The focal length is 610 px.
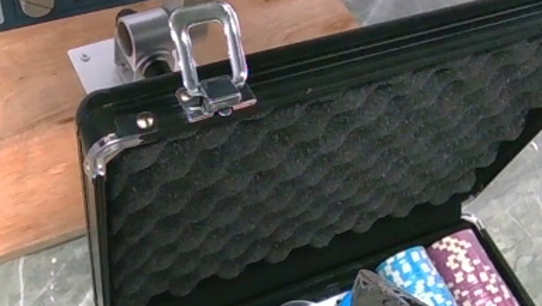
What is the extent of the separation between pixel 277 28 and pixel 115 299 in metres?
0.327

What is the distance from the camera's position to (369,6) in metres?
0.648

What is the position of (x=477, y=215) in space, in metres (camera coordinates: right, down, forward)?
(0.173, 0.054, 0.539)

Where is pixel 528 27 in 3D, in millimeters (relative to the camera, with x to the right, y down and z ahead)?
(113, -55, 294)

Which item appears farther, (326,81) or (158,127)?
(326,81)

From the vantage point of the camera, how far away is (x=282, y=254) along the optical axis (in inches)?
16.54

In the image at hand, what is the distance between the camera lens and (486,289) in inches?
17.69

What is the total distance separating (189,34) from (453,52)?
11.6 centimetres

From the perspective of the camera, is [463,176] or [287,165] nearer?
[287,165]

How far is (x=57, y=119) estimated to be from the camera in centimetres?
48.5

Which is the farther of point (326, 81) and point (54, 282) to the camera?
point (54, 282)

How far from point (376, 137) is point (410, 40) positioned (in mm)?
76

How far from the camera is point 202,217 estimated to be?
326 millimetres

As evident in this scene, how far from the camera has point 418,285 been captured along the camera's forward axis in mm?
438

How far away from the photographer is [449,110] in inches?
13.70

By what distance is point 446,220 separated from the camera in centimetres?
48.2

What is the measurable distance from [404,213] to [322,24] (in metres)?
0.225

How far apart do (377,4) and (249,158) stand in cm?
40.1

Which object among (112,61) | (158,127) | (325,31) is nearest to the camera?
(158,127)

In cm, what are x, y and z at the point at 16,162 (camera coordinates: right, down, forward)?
(-19.9, 0.7, 45.6)

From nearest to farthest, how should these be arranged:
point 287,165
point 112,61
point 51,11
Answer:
point 51,11 → point 287,165 → point 112,61

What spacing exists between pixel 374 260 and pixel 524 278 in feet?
0.489

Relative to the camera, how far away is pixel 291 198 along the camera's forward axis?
35.4 cm
